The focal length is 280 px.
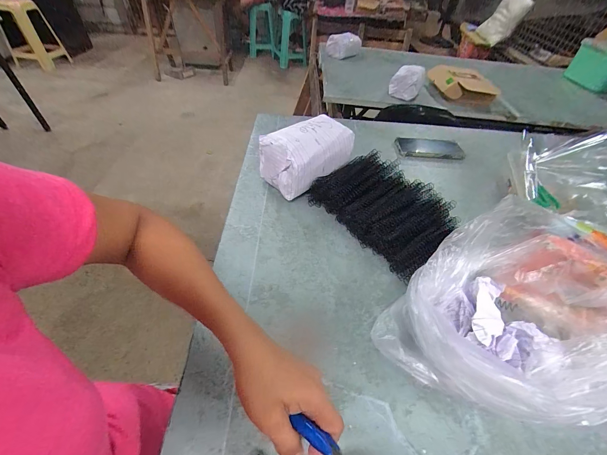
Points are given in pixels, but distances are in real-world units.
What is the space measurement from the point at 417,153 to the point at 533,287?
434 mm

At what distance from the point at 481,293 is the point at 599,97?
255.8cm

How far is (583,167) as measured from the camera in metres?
0.60

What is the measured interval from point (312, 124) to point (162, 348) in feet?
3.73

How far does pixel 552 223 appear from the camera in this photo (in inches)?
15.53

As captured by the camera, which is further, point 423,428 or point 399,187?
point 399,187

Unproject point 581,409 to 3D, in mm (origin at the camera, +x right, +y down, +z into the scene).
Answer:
(248, 162, 248)

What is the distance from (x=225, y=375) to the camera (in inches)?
13.25

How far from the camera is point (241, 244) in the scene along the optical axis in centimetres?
48.2

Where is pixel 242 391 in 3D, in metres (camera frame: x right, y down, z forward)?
(-0.050, 0.135, 0.227)

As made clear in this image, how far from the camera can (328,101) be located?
1.31 m

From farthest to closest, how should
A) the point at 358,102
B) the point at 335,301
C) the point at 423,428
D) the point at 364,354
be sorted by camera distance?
1. the point at 358,102
2. the point at 335,301
3. the point at 364,354
4. the point at 423,428

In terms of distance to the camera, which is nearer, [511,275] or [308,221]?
[511,275]

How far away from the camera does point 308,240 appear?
496 mm

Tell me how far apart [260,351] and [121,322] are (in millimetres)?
1294

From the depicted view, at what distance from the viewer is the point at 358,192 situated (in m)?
0.52

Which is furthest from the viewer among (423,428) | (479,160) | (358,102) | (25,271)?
(358,102)

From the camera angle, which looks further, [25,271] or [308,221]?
[308,221]

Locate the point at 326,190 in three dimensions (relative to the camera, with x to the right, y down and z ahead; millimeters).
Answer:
(45, -71, 538)

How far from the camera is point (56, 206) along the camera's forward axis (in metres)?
0.22

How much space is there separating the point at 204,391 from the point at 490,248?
42.7cm

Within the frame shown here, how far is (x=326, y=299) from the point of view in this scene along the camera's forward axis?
1.362 feet

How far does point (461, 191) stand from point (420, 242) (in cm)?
28.4
